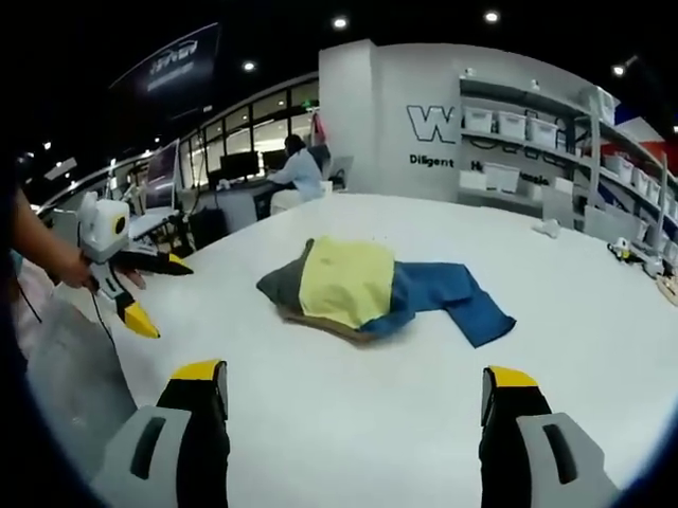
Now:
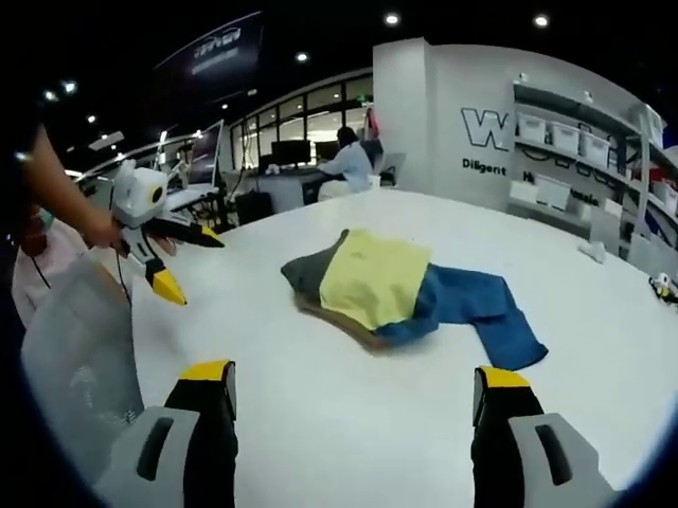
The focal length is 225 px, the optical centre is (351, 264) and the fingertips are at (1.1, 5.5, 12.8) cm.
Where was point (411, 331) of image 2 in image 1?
[391, 324]
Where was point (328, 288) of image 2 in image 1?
[308, 296]
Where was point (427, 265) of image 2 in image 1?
[394, 262]
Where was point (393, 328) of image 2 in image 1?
[375, 323]
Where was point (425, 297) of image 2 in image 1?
[398, 292]
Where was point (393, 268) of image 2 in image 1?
[362, 268]
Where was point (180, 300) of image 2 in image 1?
[153, 333]
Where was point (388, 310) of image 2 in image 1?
[367, 308]
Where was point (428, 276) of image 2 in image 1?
[397, 273]
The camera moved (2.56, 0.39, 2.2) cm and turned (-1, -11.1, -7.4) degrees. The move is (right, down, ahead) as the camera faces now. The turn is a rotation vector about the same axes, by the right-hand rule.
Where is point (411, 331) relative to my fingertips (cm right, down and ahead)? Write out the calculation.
Match in image 1: (391, 324)
Lens distortion: too large to triangulate
Depth ≈ 24.7 cm
Right of the camera ≈ 7.0 cm
Down from the camera ≈ 7.8 cm
From the fingertips = (right, down, depth) − fingertips = (7.0, 7.8, 24.7) − (1.1, 5.5, 12.8) = (5.9, 2.3, 11.9) cm
Between the fingers? no
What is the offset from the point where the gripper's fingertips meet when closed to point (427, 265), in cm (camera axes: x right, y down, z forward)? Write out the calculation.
Match in image 1: (394, 262)
Lens distortion: too large to triangulate
Depth ≈ 33.4 cm
Right of the camera ≈ 11.8 cm
Down from the camera ≈ 0.0 cm
From the fingertips = (right, down, depth) − fingertips = (11.8, 0.0, 33.4) − (1.1, 5.5, 12.8) = (10.7, -5.5, 20.6) cm
Between the fingers? no
